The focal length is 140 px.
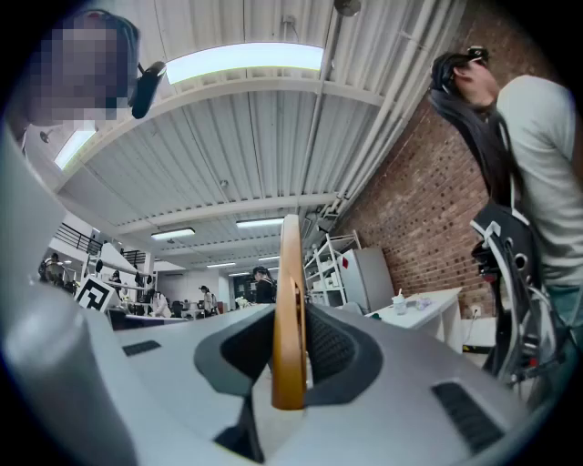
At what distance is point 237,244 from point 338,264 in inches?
129.12

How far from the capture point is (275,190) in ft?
8.411

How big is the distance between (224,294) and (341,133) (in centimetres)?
590.8

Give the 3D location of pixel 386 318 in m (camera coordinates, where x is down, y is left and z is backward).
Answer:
(0.680, -0.771, -0.895)

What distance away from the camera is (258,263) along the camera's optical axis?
545.0 centimetres

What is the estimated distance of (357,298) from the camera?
5.822ft

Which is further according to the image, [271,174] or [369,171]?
[271,174]

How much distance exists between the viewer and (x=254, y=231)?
157.71 inches

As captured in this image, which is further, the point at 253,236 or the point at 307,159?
the point at 253,236

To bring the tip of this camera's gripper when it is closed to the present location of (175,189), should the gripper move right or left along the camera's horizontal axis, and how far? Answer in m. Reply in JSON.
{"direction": "left", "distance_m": 2.070}

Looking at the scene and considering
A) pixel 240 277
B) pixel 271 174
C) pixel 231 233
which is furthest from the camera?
pixel 240 277

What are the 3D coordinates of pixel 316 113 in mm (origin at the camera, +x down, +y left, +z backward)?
(-1446, -287, -1304)

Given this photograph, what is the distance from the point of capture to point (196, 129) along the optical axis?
1.236 metres

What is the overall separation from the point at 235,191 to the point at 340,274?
241.2cm

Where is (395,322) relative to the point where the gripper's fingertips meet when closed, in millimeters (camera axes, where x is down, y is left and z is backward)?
(567, -738, -632)

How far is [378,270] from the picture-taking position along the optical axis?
178.7cm

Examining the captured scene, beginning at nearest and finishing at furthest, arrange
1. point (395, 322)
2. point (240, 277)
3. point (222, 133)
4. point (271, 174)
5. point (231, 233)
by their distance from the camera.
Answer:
1. point (395, 322)
2. point (222, 133)
3. point (271, 174)
4. point (231, 233)
5. point (240, 277)

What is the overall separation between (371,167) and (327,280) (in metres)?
2.267

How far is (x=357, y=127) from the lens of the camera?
1.560m

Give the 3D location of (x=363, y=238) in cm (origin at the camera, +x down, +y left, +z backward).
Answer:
(7.4, -138.0, -251.4)

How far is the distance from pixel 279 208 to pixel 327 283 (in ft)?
6.503

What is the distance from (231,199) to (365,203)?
8.372 ft

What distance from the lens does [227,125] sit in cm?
131.4

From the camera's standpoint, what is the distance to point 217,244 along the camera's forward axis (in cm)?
419.9

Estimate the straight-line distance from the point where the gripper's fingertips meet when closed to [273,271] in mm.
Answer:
5777

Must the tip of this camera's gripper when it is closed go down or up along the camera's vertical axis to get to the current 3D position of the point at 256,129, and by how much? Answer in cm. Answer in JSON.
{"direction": "up", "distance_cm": 138.6}
